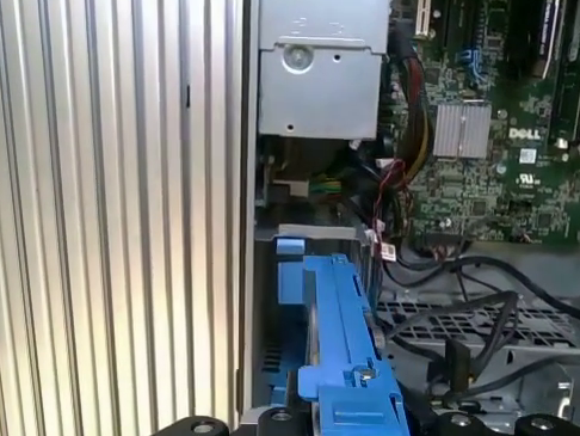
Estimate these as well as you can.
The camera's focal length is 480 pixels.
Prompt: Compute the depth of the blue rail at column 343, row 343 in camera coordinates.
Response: About 14.8 centimeters

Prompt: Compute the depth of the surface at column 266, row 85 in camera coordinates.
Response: About 26.0 centimeters

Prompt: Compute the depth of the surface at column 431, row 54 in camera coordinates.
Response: About 39.2 centimeters

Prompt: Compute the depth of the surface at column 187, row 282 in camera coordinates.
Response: About 46.6 centimeters

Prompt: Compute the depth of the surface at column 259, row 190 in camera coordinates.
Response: About 29.3 centimeters

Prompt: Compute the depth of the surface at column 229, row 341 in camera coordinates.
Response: About 46.9 centimeters

